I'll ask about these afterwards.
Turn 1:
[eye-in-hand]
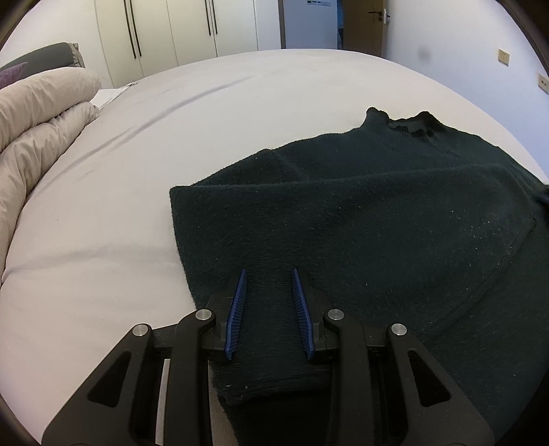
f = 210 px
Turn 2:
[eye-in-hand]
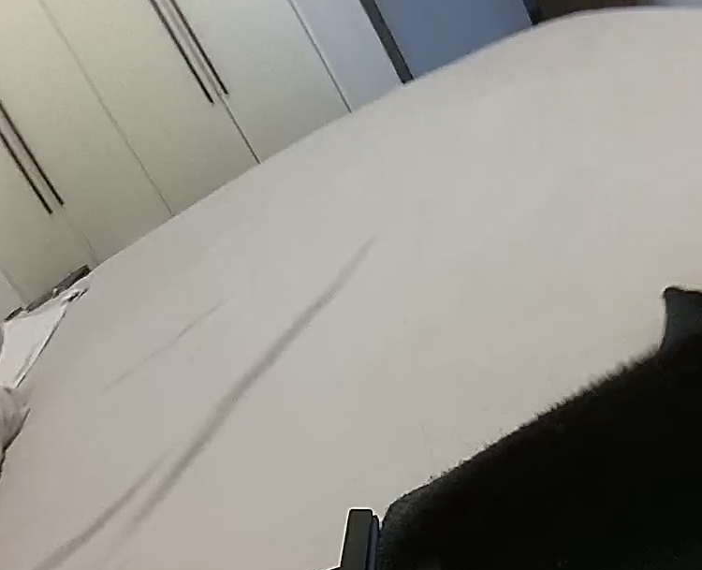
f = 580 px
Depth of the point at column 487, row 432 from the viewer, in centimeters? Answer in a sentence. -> Measured from the camera, the point at column 487, row 432 is 32.7 cm away.
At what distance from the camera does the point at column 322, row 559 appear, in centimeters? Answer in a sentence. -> Relative to the camera, the point at column 322, row 559 sits at a depth of 30.0 cm.
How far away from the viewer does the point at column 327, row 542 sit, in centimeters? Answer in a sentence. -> From where the picture was taken, the point at column 327, row 542 is about 31.1 cm away.
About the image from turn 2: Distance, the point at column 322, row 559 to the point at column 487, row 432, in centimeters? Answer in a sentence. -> The straight-line distance between the point at column 322, row 559 and the point at column 487, row 432 is 12.3 cm.
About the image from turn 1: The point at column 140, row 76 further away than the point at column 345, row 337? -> Yes
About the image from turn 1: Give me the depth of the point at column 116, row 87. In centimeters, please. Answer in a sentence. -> Seen from the camera, the point at column 116, row 87 lies at a depth of 136.3 cm.
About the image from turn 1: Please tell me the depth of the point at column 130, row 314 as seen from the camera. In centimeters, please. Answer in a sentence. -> The distance from the camera to the point at column 130, row 314 is 11.2 cm.
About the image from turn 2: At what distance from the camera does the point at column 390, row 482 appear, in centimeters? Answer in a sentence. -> From where the picture was taken, the point at column 390, row 482 is about 33.0 cm away.
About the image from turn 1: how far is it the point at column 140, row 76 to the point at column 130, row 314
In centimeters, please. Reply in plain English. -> Straight-line distance, the point at column 140, row 76 to the point at column 130, row 314: 235.8 cm.
